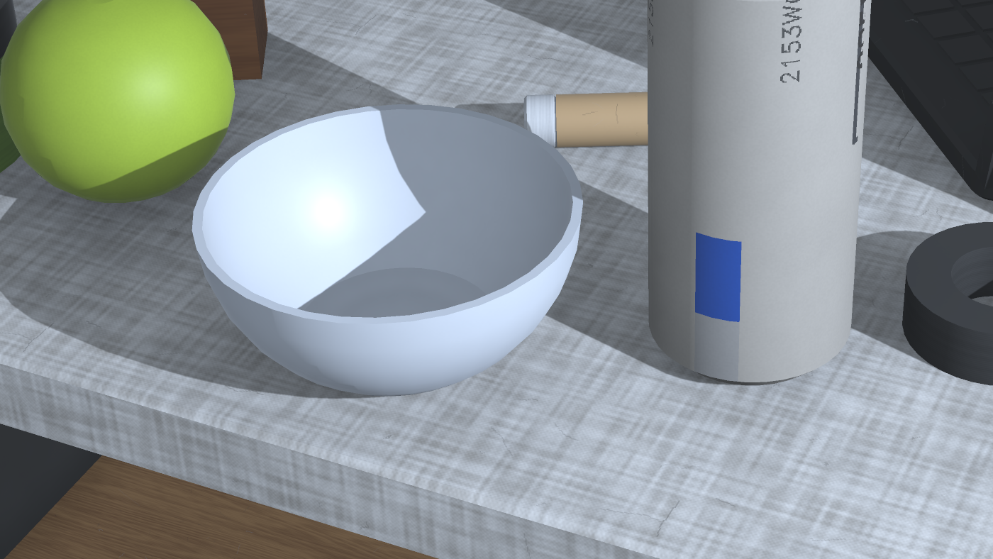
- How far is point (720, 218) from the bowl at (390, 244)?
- 13.2cm.
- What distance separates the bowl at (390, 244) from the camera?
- 72.3cm.
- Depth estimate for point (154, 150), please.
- 73.2cm.
